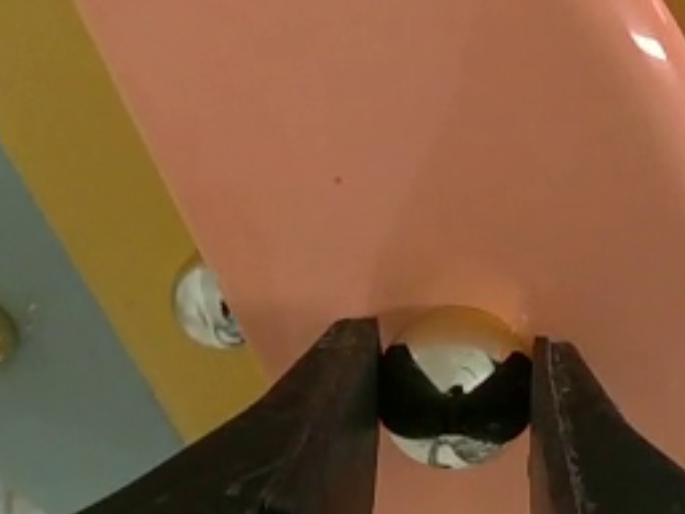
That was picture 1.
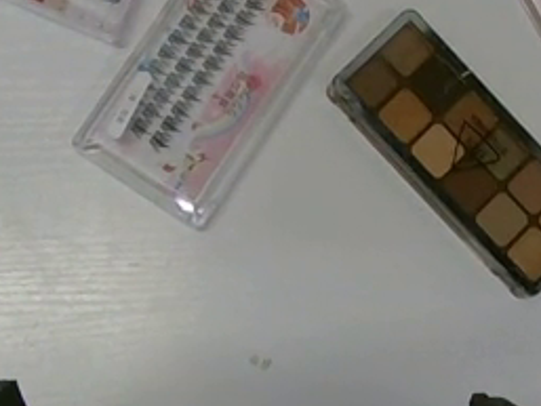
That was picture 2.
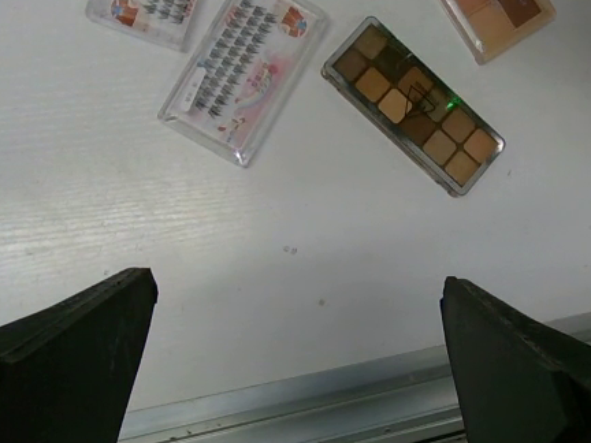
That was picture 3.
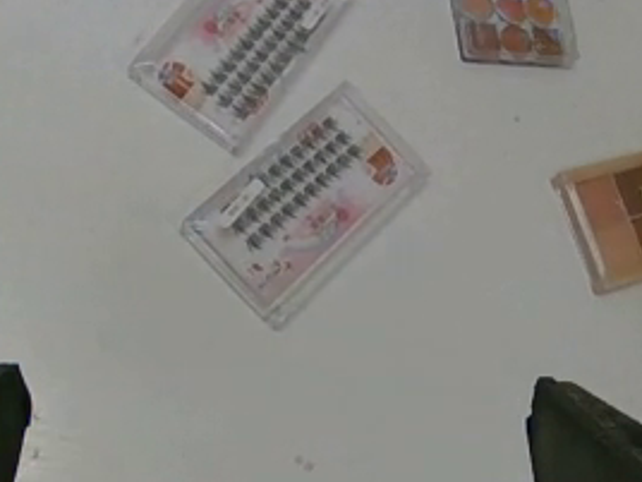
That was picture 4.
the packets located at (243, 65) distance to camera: 46 cm
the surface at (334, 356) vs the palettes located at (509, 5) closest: the surface at (334, 356)
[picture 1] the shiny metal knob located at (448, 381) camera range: 14 cm
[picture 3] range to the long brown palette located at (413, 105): 37 cm
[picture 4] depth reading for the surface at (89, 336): 40 cm
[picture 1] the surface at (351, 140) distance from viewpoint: 15 cm
